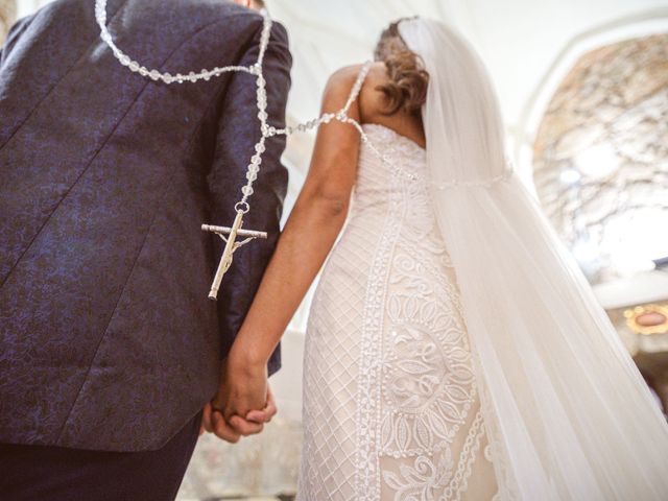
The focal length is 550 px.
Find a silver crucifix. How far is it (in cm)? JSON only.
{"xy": [230, 247], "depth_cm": 69.3}
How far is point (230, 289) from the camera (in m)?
0.794
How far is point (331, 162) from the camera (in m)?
0.913
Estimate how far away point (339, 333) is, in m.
0.806
